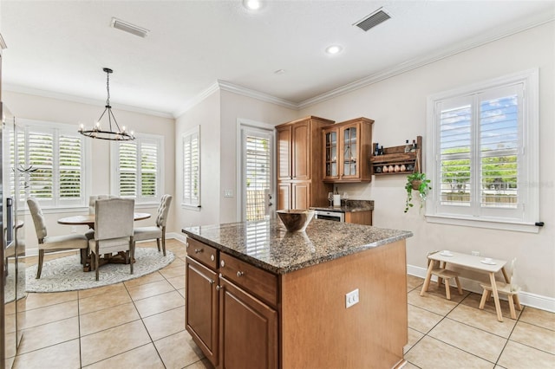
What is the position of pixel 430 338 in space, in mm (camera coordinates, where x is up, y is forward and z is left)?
(-1307, 2166, -1300)

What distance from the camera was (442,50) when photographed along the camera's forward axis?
328 centimetres

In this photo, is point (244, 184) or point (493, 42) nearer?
point (493, 42)

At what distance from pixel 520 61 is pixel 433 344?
305cm

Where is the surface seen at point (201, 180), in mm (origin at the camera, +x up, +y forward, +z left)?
(77, 5023, 1494)

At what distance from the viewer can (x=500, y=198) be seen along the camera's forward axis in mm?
2848

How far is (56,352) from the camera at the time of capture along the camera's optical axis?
2.01 meters

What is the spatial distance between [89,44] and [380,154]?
422cm

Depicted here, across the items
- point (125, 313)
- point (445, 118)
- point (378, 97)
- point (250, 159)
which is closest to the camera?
point (125, 313)

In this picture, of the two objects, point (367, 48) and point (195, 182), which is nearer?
point (367, 48)

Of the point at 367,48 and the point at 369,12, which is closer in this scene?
the point at 369,12

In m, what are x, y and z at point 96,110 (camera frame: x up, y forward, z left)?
(1.54, 5.31, 3.76)

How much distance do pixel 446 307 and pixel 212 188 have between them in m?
3.76

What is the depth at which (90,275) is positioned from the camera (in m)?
3.67

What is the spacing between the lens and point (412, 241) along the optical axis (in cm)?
366

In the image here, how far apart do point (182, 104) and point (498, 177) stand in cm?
556

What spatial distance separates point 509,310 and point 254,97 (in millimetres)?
4637

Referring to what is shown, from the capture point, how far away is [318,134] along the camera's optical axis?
451 cm

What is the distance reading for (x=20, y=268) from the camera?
2.02 meters

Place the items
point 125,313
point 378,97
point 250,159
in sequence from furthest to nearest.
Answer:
point 250,159 → point 378,97 → point 125,313

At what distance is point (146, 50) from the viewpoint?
3.36 m

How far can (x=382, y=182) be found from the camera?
395 centimetres

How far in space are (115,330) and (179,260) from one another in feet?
6.99
